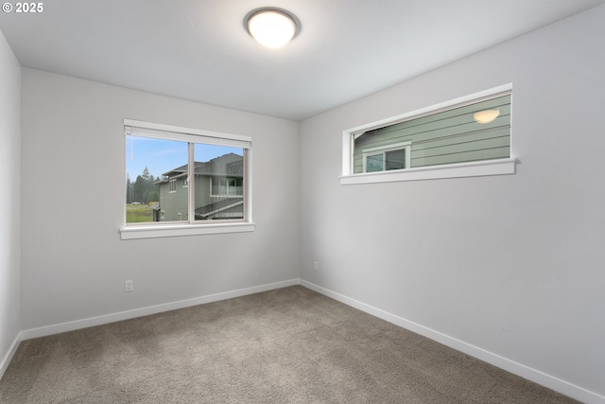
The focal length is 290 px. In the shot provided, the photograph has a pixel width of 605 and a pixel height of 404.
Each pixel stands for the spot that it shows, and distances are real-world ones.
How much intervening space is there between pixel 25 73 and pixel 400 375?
3996 millimetres

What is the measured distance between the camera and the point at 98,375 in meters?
2.12

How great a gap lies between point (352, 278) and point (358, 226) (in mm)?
641

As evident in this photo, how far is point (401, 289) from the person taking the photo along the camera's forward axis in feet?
9.76

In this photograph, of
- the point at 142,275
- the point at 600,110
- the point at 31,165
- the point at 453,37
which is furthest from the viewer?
the point at 142,275

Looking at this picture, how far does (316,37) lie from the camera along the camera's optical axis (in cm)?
215

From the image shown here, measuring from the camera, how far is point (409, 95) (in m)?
2.89

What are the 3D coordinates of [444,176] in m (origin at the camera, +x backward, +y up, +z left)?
(-2.60, 0.22, -1.25)

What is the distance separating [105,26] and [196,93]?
1.25 metres

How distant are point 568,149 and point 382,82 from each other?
1642 millimetres

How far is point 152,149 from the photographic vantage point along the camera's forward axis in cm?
340

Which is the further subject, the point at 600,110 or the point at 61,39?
the point at 61,39

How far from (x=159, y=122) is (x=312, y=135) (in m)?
1.95

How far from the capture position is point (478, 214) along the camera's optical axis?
238cm

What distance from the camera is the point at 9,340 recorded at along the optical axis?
2320 millimetres

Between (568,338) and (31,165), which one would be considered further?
(31,165)

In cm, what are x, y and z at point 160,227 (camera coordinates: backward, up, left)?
(-334, -29, 161)

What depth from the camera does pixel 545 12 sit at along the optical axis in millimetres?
1872

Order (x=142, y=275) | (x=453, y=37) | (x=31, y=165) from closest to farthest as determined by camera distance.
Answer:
(x=453, y=37) → (x=31, y=165) → (x=142, y=275)

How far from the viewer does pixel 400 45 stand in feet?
7.45

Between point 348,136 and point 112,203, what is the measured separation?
2737 millimetres

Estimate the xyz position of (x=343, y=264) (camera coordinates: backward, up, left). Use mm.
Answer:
(-3668, -776, -511)
